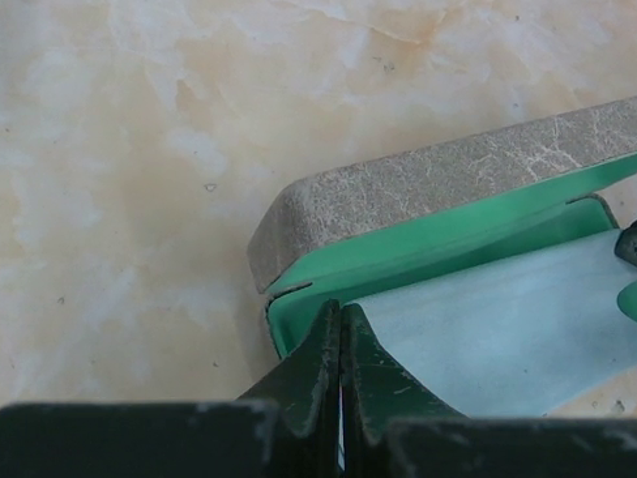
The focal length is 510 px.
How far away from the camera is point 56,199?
17.8cm

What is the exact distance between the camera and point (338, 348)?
10.9cm

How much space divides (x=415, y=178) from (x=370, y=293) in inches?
2.86

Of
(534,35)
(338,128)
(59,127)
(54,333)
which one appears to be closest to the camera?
(54,333)

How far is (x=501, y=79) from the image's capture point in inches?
9.73

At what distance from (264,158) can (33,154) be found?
81 mm

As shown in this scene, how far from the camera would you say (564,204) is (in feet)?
0.69

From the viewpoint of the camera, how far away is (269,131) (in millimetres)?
207

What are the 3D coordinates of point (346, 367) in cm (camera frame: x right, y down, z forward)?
(0.5, 2.5, 9.7)

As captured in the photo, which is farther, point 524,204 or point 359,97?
point 359,97

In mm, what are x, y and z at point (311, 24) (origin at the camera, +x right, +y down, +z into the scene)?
(-3, -95, 228)

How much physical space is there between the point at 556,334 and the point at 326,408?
0.15 meters

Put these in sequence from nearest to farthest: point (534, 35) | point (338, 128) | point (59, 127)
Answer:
point (59, 127) → point (338, 128) → point (534, 35)

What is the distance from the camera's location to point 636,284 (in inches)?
8.12

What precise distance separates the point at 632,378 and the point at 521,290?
0.07 meters

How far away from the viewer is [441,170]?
12.0cm

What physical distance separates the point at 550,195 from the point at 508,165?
7.9 centimetres

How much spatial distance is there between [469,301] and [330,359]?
3.96 inches

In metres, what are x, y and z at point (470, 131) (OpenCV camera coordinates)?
(0.070, -0.049, 0.232)

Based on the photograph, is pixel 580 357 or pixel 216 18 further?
pixel 216 18

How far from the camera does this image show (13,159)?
179 millimetres

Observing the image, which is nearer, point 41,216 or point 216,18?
point 41,216

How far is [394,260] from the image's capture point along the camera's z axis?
18.4 cm
